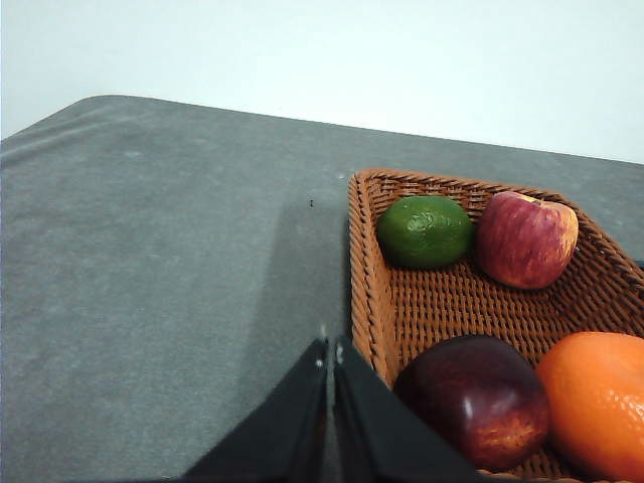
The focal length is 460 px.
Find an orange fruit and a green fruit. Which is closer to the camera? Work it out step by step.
Orange fruit: at (596, 400), depth ≈ 20.6 cm
Green fruit: at (427, 229), depth ≈ 34.2 cm
Compare the depths: 20.6 < 34.2
Answer: orange fruit
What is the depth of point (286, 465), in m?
0.071
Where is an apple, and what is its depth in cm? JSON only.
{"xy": [524, 239], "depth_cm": 32.9}
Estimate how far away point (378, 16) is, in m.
0.648
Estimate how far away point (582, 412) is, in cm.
20.7
